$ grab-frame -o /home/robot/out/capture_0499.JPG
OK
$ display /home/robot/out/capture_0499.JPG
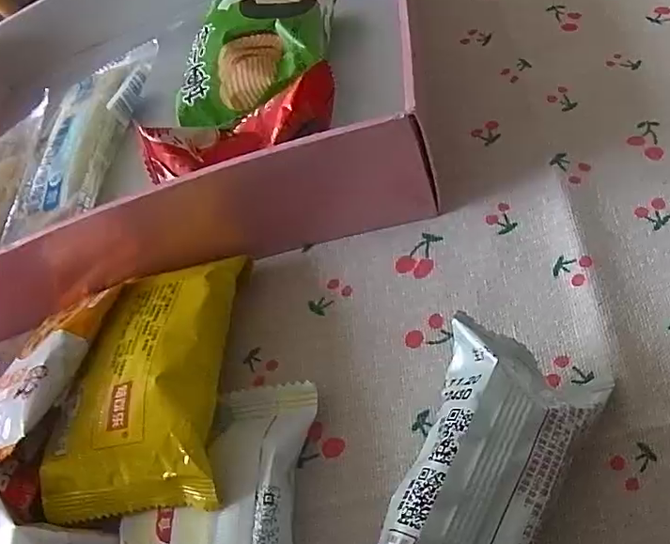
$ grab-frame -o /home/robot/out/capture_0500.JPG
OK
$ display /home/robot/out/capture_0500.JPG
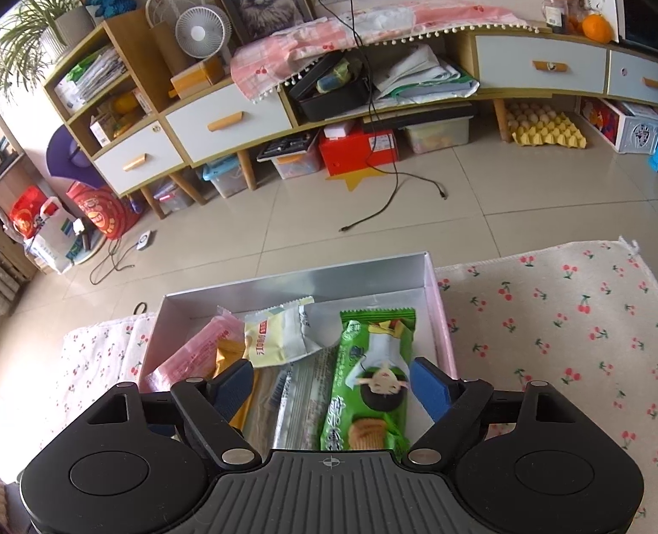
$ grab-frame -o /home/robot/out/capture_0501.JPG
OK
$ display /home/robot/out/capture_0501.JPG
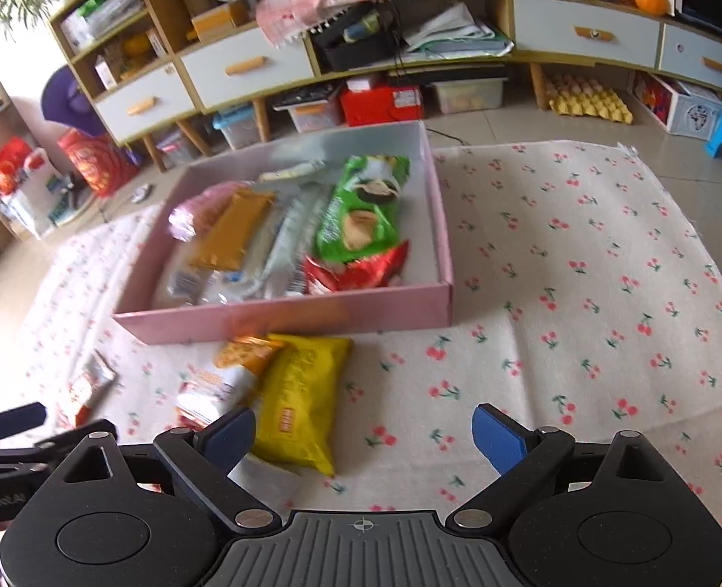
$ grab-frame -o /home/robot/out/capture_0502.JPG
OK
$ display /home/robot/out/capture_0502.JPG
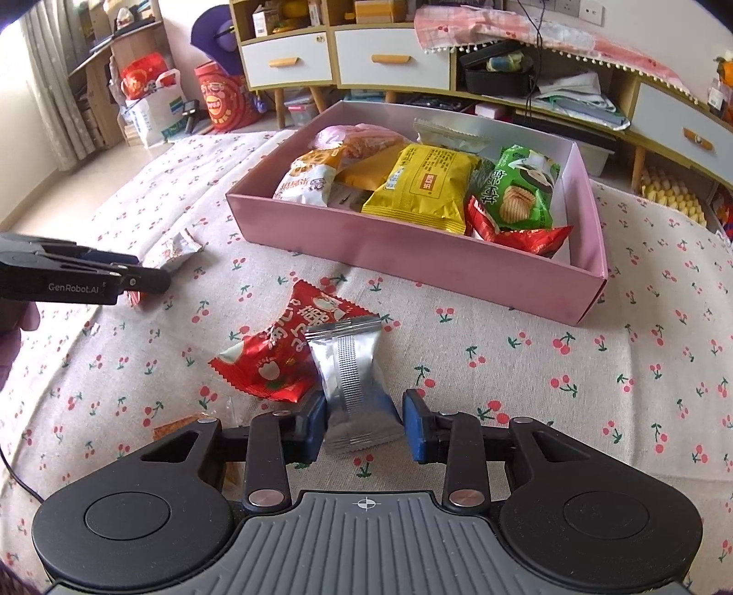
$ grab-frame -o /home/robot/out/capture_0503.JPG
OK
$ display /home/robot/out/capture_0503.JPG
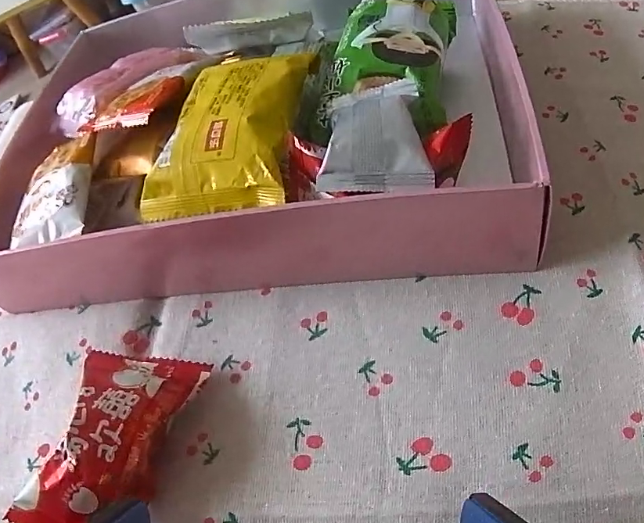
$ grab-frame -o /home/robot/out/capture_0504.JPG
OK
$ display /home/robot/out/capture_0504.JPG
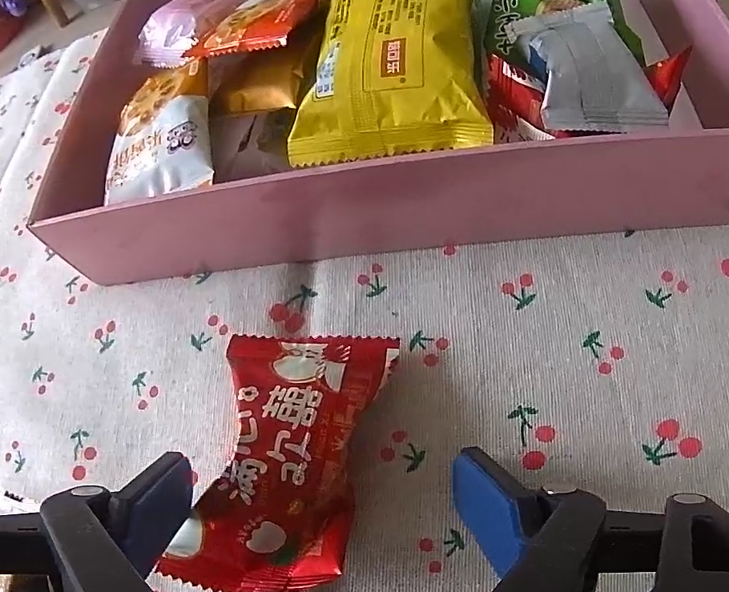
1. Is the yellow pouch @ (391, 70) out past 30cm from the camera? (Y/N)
N
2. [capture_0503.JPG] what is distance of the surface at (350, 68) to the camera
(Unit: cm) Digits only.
23.9
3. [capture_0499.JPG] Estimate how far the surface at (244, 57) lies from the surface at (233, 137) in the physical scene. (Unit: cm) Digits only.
3.5
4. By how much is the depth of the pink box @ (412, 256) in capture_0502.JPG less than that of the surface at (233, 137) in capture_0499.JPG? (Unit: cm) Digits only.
3.2
